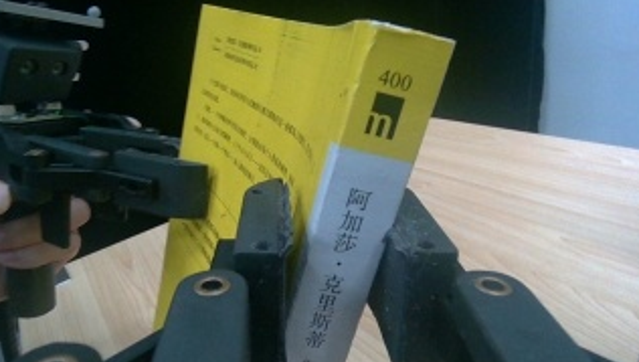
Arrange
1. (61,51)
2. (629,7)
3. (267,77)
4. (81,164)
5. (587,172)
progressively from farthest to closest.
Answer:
1. (629,7)
2. (587,172)
3. (61,51)
4. (81,164)
5. (267,77)

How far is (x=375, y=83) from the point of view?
73 millimetres

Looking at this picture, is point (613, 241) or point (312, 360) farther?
point (613, 241)

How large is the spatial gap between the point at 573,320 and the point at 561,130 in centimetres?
184.6

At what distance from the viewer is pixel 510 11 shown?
137.9 centimetres

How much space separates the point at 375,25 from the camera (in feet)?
0.231

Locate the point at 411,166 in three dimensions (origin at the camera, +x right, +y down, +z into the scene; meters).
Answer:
(0.016, -0.002, 0.078)

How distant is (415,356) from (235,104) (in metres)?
0.113

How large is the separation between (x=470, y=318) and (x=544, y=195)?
416 mm

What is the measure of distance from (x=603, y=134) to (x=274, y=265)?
6.679 ft

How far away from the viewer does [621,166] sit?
46.3 centimetres

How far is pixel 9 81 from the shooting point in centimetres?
20.5

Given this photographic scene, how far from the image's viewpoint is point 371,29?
0.071m

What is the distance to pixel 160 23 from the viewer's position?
104.3cm

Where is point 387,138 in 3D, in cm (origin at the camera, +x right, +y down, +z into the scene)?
(1.1, -0.7, 7.6)

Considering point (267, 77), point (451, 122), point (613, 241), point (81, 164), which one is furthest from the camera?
point (451, 122)

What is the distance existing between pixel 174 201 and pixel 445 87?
154.5 centimetres

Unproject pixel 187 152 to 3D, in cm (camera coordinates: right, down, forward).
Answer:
(-6.4, -1.4, 20.8)

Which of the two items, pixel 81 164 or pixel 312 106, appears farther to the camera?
pixel 81 164

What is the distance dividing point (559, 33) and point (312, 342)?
2.007 meters

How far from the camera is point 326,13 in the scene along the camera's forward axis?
1391 mm

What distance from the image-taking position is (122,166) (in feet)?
0.585

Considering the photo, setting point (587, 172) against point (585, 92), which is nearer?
point (587, 172)
